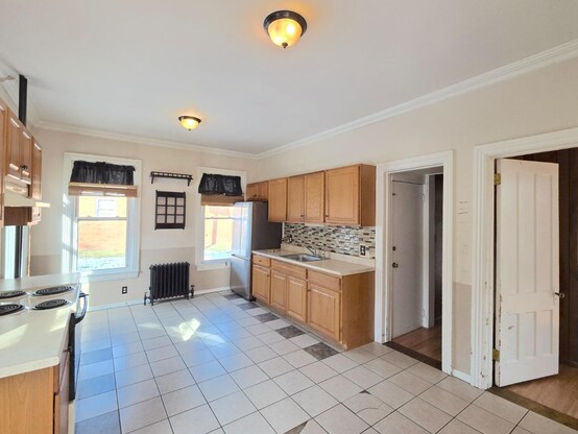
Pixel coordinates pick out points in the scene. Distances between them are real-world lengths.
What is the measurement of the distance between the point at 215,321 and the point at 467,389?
2.91 metres

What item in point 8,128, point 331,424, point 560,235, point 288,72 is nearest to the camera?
point 8,128

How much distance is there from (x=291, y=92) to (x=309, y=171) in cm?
173

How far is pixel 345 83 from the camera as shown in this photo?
103 inches

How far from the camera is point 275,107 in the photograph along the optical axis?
3.22 meters

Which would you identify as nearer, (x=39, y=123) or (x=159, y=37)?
(x=159, y=37)

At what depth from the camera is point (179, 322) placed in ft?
12.5

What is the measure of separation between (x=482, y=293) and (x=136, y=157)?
4.92 meters

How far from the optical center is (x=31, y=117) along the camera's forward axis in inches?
137

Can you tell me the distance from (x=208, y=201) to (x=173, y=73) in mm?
2881

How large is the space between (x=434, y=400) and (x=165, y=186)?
15.0 feet

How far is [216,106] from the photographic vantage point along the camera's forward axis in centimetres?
320

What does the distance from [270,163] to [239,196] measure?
0.89 metres

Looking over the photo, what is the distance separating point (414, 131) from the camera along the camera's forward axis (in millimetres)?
3000

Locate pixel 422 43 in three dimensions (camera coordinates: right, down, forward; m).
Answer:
(0.94, -1.23, 2.00)

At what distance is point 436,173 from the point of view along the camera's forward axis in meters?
3.67

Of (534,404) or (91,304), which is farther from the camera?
(91,304)

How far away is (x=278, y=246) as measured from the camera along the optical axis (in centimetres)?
506

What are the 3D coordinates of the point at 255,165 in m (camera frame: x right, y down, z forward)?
(-0.70, -1.06, 5.76)

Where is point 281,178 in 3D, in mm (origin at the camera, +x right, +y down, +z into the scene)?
(-133, -618, 4545)

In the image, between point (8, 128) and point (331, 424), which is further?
point (331, 424)

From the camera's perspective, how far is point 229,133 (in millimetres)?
4212

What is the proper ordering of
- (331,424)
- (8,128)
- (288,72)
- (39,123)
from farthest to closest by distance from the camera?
(39,123)
(288,72)
(331,424)
(8,128)
